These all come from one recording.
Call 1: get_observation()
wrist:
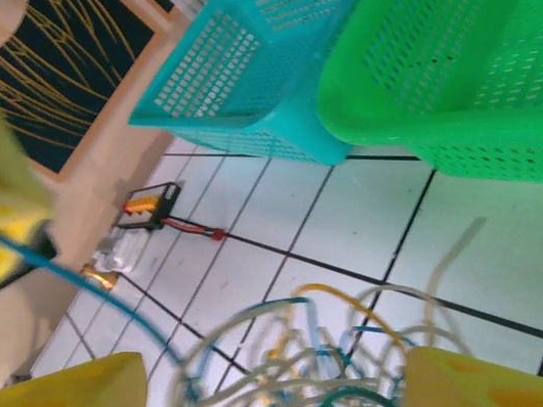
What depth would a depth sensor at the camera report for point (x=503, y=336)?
Approx. 8.0 in.

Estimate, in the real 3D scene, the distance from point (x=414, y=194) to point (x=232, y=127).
Approx. 5.5 in.

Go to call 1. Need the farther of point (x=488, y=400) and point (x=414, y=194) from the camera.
Point (x=414, y=194).

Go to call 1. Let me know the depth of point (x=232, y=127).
Approx. 11.7 in.

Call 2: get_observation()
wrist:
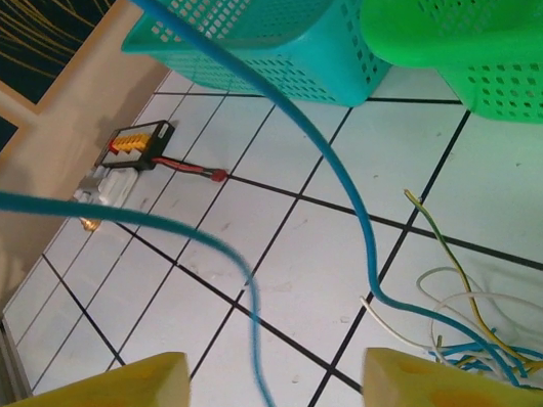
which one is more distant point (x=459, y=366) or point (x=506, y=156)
Point (x=506, y=156).

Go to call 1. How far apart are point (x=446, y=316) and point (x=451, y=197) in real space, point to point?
Approx. 3.2 in.

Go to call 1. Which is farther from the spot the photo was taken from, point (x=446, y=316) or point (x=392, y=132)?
Point (x=446, y=316).

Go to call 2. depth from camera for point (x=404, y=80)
Approx. 12.9 in.

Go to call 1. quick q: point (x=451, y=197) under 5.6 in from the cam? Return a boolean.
False

